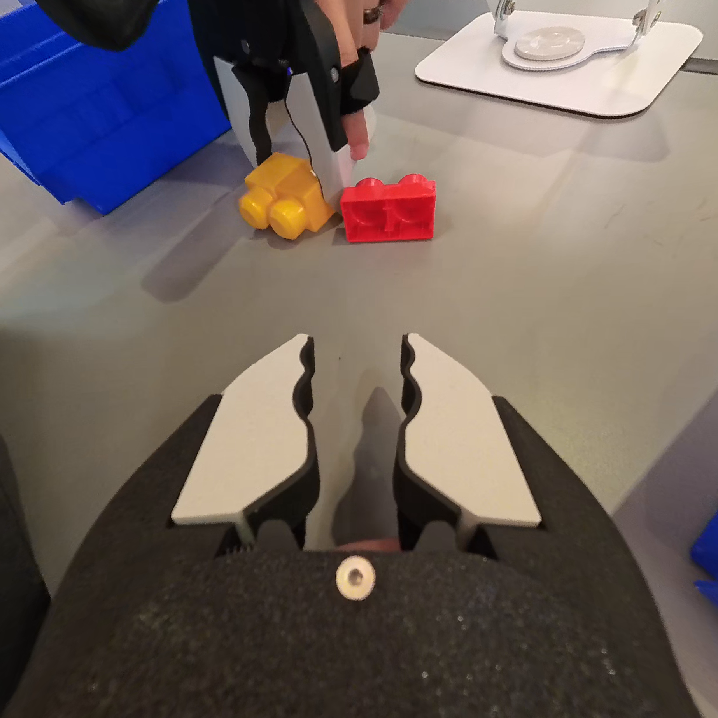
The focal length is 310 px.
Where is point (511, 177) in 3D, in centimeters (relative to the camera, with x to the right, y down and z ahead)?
(12.0, -14.2, 24.7)

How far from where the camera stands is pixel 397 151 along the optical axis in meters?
0.286

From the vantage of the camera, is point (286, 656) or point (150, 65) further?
point (150, 65)

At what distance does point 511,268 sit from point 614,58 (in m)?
0.273

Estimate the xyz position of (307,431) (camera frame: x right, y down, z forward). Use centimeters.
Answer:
(-1.3, 1.9, 8.0)

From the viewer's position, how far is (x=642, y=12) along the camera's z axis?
27.8cm

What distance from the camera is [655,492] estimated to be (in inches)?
5.40

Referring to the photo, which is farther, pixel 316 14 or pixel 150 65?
pixel 150 65

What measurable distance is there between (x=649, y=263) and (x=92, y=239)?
0.444 metres

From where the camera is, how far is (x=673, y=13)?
32.1cm

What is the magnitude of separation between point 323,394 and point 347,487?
0.053 meters

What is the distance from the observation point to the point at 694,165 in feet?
0.730

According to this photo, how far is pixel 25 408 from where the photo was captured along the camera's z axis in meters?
0.213

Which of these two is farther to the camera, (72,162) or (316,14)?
(72,162)

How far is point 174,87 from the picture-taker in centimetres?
29.1

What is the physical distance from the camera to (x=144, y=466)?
0.231 feet

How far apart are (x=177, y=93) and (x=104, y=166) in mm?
97
